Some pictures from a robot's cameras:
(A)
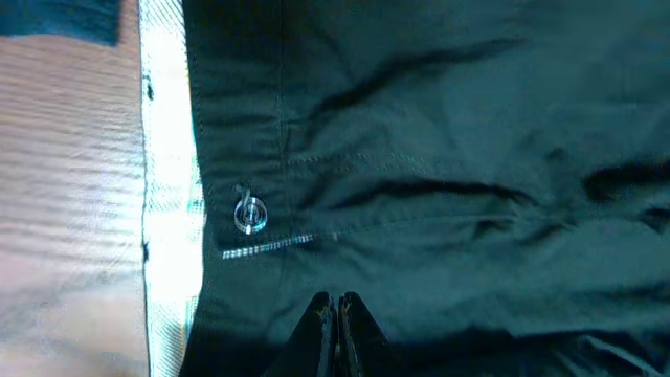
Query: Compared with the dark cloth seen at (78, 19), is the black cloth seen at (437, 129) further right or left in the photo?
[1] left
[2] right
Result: [2] right
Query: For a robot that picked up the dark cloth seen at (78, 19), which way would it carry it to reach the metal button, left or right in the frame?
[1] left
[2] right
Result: [2] right
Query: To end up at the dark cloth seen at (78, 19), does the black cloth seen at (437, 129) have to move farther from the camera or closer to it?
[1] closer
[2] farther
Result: [1] closer
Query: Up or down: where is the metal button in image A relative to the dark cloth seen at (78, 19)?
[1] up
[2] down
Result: [2] down
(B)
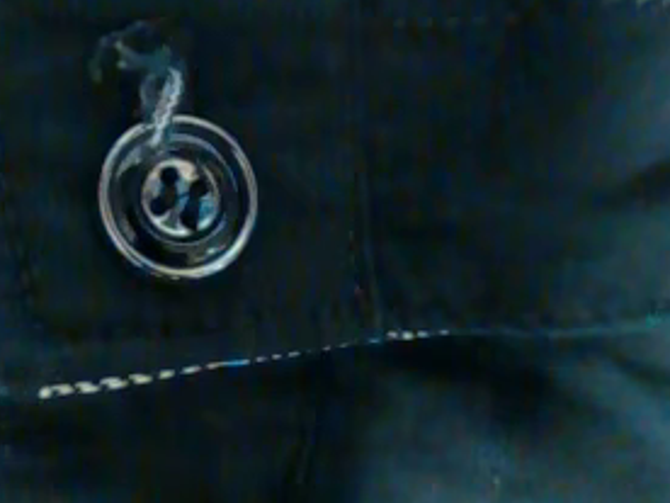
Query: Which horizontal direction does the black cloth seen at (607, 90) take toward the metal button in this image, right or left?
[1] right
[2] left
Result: [2] left
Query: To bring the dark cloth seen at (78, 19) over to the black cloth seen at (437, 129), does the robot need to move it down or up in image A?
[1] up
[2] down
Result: [2] down
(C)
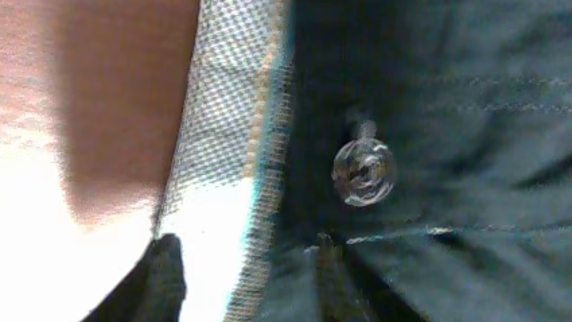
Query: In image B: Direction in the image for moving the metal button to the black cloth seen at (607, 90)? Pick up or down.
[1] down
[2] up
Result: [2] up
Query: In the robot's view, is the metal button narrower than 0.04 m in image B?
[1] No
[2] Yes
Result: [2] Yes
